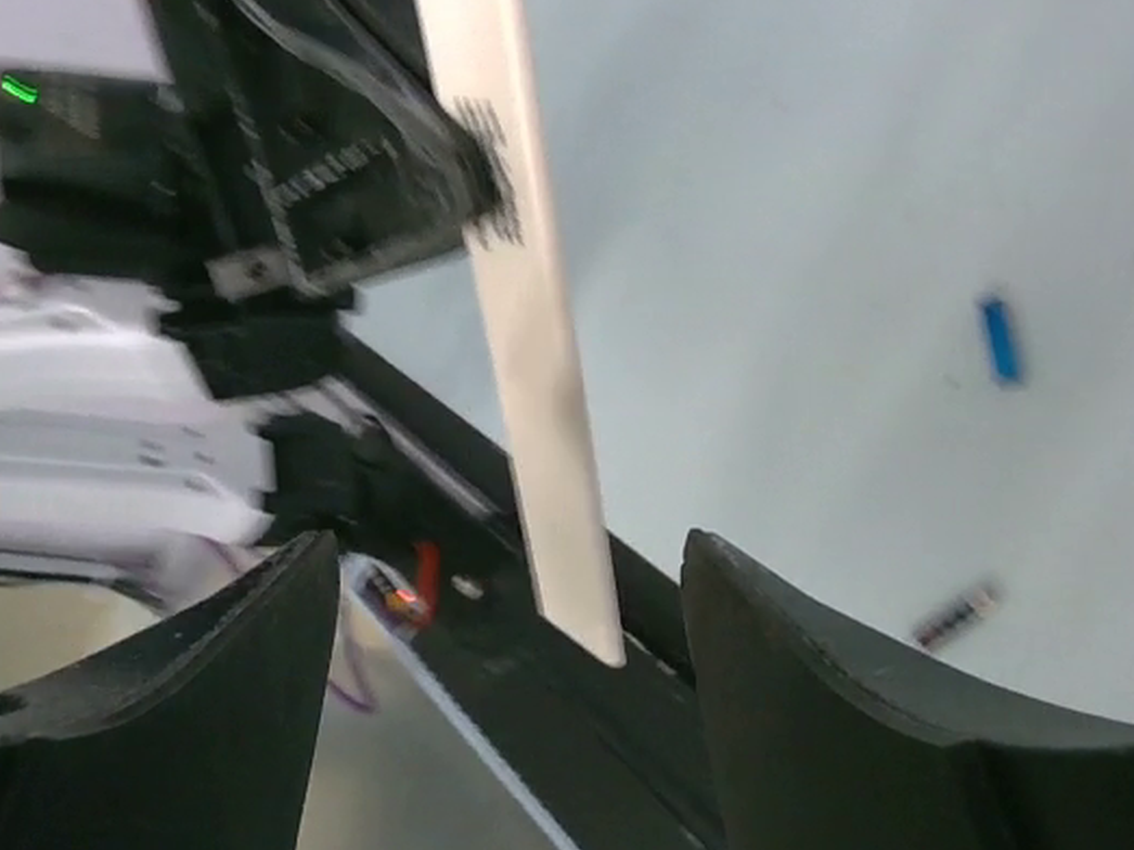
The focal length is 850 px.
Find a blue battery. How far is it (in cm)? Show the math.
Position in the image: (998, 330)
Edge pixels: (991, 295), (1010, 384)
Apparent size = sqrt((1010 - 991)**2 + (384 - 295)**2) = 91 px
Real size ~ 4.5 cm
Distance = focal length * real size / apparent size = 850 * 4.5 / 91 = 42.0 cm
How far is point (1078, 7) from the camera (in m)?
0.408
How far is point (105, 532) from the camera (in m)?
0.466
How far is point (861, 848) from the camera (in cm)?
7.3
